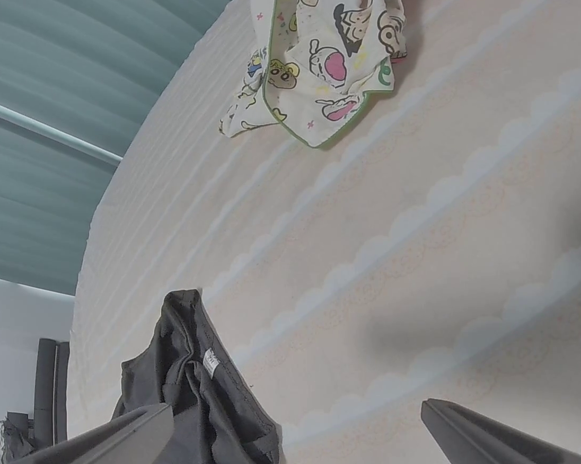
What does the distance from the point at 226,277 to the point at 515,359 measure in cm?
24.2

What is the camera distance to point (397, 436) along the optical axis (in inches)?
4.59

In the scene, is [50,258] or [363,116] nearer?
[363,116]

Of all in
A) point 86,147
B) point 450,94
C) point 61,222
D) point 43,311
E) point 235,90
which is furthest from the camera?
point 43,311

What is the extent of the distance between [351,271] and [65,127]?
1799 millimetres

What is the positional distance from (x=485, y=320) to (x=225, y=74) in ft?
1.917

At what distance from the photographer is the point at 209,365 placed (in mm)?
230

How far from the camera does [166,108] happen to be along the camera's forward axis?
844 mm

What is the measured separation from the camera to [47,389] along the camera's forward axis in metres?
1.467

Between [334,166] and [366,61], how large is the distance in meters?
0.085

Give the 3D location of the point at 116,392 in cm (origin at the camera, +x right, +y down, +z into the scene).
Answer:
(-32.3, 28.5, 39.7)

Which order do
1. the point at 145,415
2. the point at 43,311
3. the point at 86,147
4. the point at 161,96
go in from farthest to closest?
1. the point at 43,311
2. the point at 86,147
3. the point at 161,96
4. the point at 145,415

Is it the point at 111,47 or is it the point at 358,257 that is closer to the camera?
the point at 358,257

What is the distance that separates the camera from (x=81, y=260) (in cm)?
191.6

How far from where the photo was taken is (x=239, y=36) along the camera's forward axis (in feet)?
1.875

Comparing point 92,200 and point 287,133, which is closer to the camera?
point 287,133

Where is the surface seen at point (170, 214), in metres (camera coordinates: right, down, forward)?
(-0.198, -0.032, 0.438)

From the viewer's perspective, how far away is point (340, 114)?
0.229m

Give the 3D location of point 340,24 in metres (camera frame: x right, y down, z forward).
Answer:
(0.039, -0.165, 0.191)

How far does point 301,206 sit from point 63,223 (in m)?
2.153

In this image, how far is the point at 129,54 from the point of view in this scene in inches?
45.32

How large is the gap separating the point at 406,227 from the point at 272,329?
12.4cm

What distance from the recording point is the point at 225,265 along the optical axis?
0.276m
